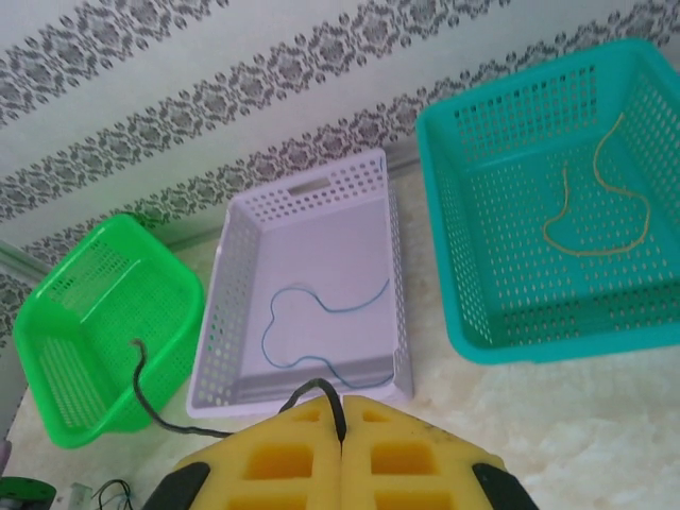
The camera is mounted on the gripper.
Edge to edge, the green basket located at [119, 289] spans 265 mm.
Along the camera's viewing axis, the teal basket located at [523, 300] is 459 mm out.
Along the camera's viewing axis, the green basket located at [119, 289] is 782 mm out.
